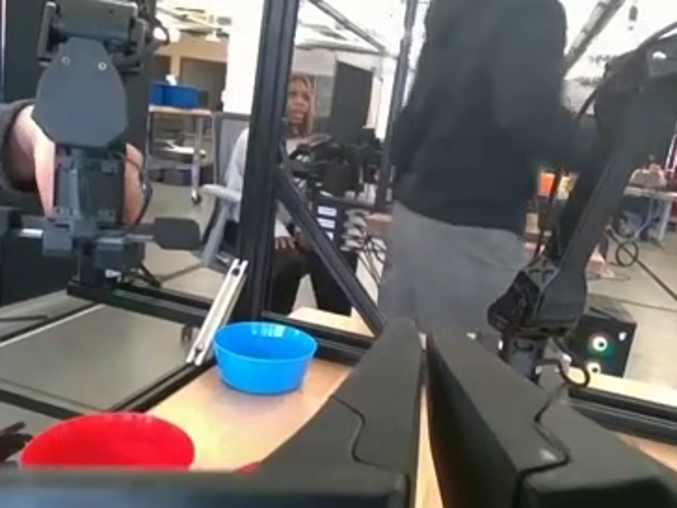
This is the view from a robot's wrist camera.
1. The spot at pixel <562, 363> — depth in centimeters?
That's 64 centimeters.
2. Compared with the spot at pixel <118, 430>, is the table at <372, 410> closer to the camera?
yes
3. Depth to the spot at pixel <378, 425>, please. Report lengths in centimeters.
It's roughly 7 centimeters from the lens.
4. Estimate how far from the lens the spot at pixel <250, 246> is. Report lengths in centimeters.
The camera is 68 centimeters from the spot at pixel <250, 246>.
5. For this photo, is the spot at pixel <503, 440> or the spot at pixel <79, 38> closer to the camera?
Looks like the spot at pixel <503, 440>.
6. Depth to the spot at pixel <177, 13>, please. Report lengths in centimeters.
Close to 349 centimeters.
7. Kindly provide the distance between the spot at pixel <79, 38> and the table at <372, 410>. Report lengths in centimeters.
Estimated: 39 centimeters.
